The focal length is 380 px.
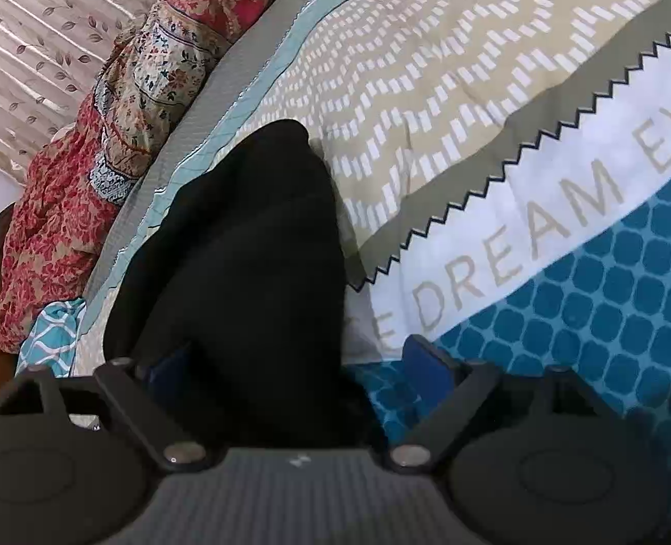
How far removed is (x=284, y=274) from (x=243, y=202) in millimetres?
52

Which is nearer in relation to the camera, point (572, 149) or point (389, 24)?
point (572, 149)

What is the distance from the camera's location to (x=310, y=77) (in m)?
0.28

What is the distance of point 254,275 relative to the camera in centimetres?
13.1

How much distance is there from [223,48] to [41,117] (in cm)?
106.8

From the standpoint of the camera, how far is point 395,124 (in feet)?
0.59

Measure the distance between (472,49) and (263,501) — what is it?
199mm

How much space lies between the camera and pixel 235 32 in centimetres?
53.0

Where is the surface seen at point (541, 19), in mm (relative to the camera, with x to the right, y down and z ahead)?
(98, -114, 129)

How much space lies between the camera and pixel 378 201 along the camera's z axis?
0.17 metres

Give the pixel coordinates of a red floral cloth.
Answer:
(64, 210)

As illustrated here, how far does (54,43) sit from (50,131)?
36.5 centimetres

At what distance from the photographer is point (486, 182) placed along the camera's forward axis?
13.0 centimetres

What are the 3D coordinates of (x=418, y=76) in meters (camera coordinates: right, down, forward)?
(0.046, -0.103, 0.182)

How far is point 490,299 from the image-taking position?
119mm

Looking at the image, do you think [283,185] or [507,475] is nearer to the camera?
[507,475]

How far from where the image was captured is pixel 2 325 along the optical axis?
32.57 inches

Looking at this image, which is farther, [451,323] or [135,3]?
[135,3]
